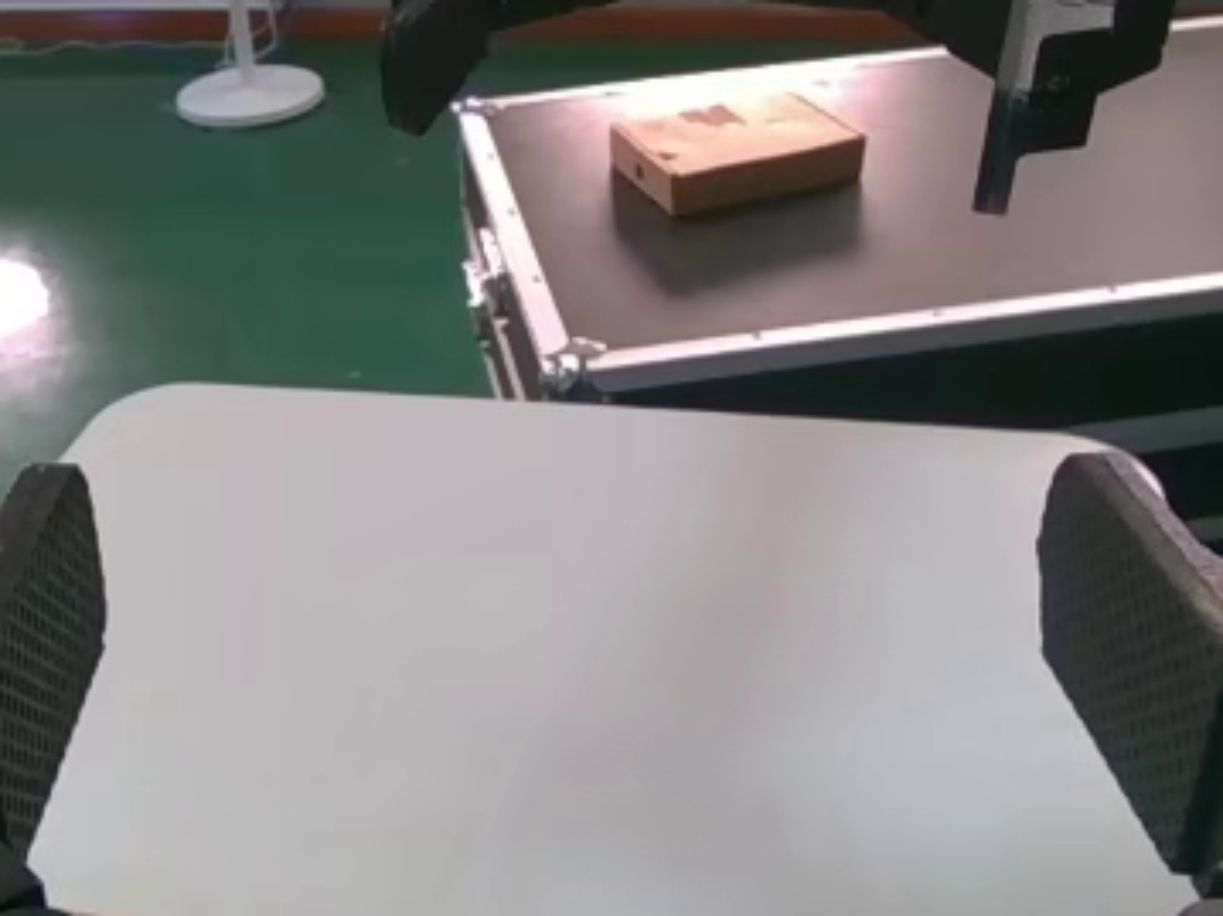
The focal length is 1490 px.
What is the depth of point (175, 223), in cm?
273.4
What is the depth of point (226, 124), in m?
3.134
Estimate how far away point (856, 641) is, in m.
0.698
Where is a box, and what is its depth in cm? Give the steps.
Position in the image: (727, 154)
Opposite edges: (619, 173), (861, 133)
Span in pixels = sqrt((861 - 619)^2 + (173 - 133)^2) = 245 px
True span: about 26.4 cm
Depth = focal length * true span / span in pixels = 1490 * 26.4 / 245 = 160.6 cm
